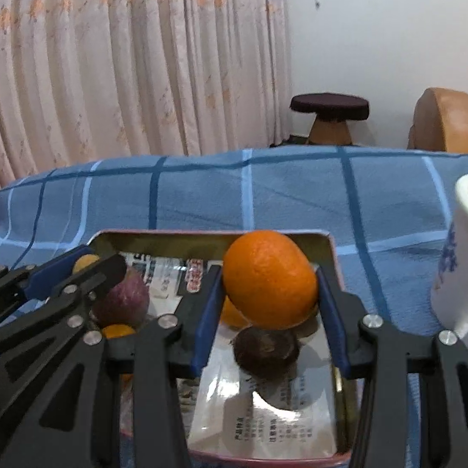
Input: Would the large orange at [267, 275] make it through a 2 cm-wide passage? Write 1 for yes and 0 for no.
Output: 0
